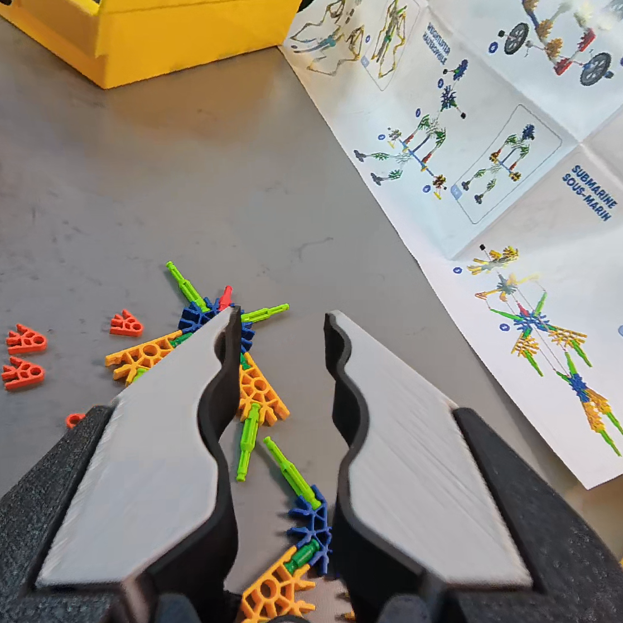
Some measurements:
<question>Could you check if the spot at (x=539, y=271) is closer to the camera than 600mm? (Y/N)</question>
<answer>Y.</answer>
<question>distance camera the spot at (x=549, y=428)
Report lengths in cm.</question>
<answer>27.1cm.</answer>
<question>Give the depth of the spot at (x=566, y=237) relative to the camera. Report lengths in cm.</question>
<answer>32.9cm.</answer>
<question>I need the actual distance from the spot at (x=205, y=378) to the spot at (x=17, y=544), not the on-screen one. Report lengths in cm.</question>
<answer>4.8cm.</answer>
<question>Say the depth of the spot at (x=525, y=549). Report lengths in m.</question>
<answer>0.065m.</answer>
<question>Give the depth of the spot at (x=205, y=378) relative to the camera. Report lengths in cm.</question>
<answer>10.0cm.</answer>
